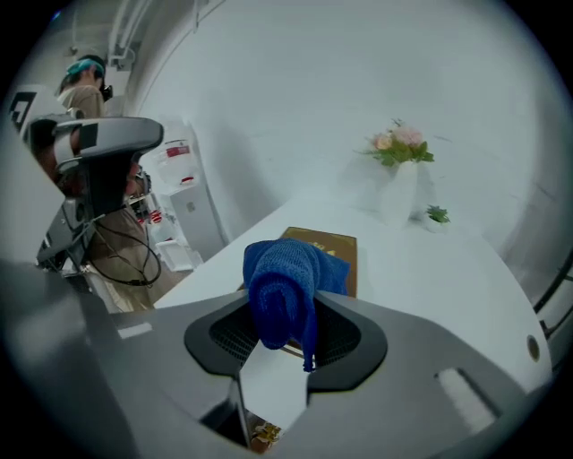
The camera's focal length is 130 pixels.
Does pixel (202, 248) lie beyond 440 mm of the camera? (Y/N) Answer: Y
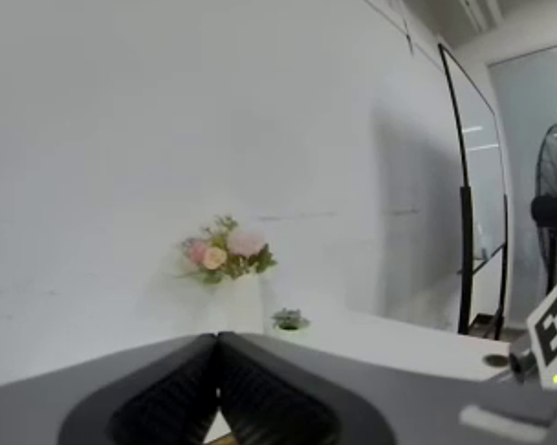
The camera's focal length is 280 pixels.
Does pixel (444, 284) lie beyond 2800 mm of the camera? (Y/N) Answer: N
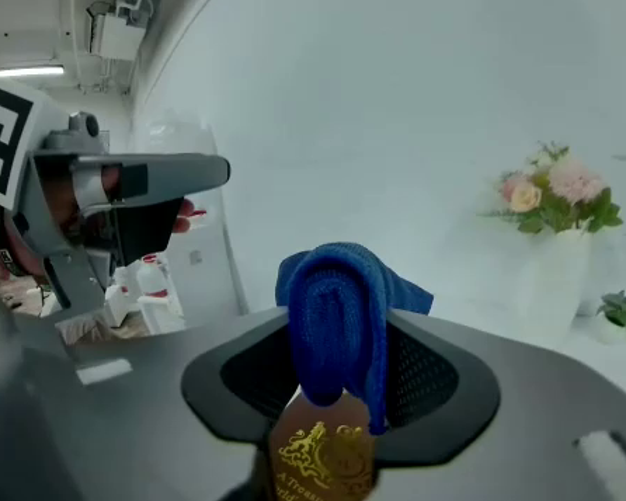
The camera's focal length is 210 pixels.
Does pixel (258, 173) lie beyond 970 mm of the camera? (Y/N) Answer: N
